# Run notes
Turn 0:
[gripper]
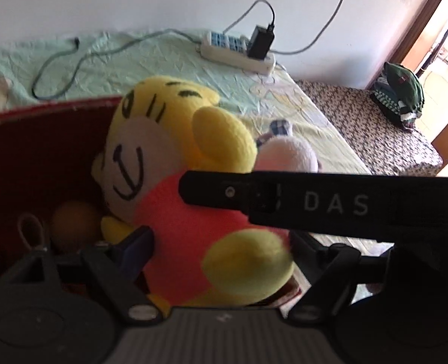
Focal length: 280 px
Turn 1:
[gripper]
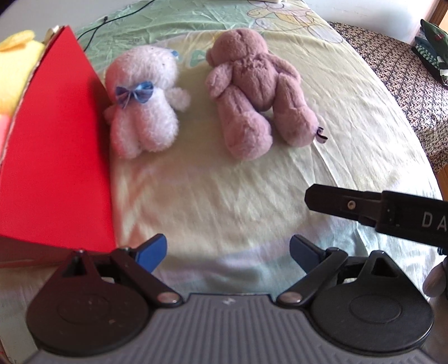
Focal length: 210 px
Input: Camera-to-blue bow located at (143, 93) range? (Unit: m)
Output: 0.165 m.
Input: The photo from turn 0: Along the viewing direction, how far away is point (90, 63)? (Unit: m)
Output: 0.438 m.
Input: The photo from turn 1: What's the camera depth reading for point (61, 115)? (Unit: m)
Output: 0.114 m.
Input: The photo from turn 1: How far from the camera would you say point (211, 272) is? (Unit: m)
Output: 0.160 m.
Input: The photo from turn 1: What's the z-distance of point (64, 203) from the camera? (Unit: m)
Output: 0.109 m.
